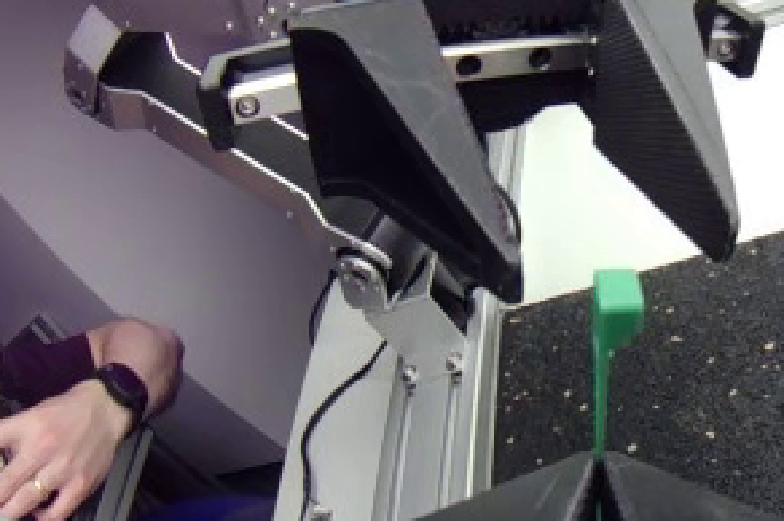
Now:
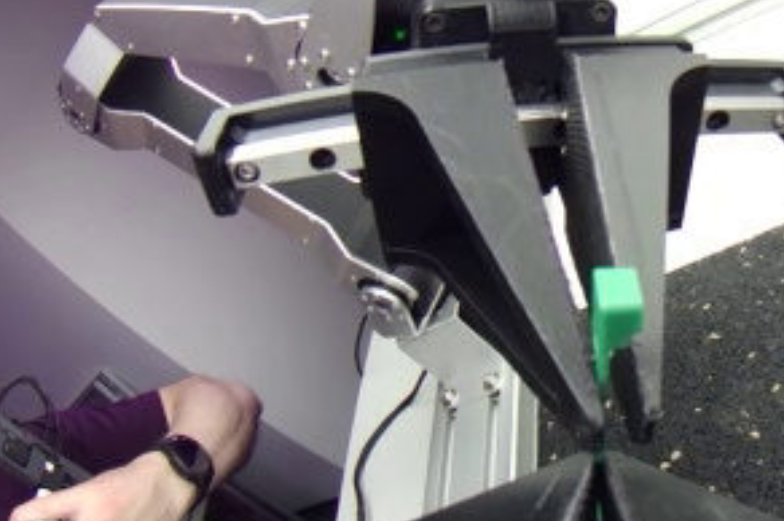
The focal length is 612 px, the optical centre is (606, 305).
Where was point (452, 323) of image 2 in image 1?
[423, 300]
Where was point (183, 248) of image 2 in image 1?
[134, 196]
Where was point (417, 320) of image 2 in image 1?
[390, 293]
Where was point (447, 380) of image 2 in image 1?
[407, 355]
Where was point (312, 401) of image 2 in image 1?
[244, 365]
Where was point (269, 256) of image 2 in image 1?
[217, 214]
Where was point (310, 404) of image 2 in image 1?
[241, 368]
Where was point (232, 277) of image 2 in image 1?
[178, 232]
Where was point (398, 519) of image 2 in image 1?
[345, 490]
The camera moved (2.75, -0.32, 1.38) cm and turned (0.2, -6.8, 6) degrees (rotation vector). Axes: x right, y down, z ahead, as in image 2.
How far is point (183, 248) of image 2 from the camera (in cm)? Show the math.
In image 1: (134, 196)
Lens distortion: too large to triangulate
Depth by eye ≈ 124.5 cm
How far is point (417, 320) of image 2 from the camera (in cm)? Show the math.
In image 1: (390, 293)
Lens distortion: too large to triangulate
Depth by eye ≈ 39.3 cm
